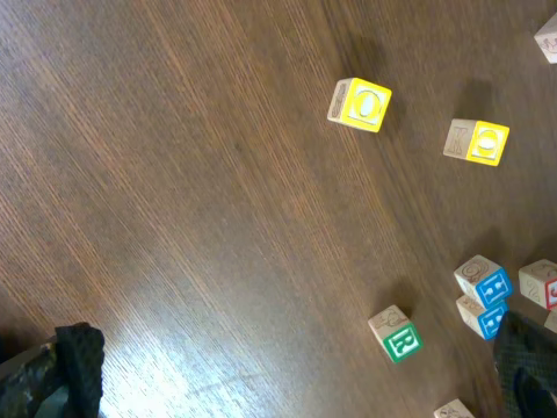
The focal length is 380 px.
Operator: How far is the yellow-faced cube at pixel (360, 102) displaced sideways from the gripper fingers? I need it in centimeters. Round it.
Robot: right by 5 cm
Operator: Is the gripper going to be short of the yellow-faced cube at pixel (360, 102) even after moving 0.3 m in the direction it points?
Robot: no
